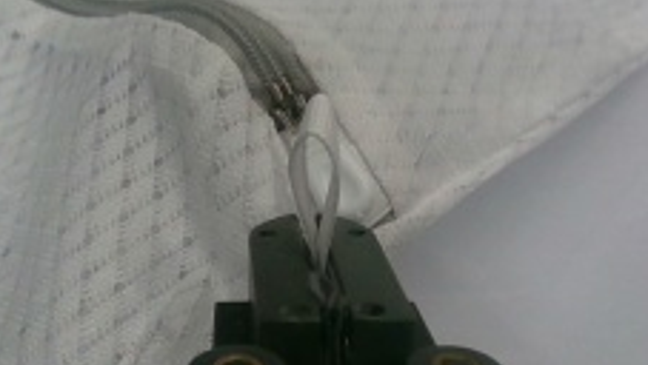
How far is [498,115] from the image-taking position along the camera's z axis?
0.167 m

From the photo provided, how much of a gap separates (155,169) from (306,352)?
0.292 feet

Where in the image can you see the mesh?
(78,220)

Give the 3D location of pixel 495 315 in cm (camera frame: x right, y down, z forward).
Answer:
(4.1, 3.2, 15.2)

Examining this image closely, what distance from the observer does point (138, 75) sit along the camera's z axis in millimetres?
163

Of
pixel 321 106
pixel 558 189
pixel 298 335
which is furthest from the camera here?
pixel 558 189

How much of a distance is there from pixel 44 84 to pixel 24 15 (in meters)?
0.030

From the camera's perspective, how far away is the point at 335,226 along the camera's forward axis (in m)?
0.103

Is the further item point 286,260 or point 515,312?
point 515,312

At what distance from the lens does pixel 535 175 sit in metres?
0.173

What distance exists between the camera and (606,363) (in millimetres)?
149

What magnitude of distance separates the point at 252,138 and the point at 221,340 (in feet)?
0.204

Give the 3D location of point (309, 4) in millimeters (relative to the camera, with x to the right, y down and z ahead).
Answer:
(-5, -52, 187)

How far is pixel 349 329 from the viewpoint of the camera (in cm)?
7.8

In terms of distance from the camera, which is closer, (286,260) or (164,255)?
(286,260)

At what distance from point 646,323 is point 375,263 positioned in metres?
0.097

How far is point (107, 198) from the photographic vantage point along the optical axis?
0.153 metres

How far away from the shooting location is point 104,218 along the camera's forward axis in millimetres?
150
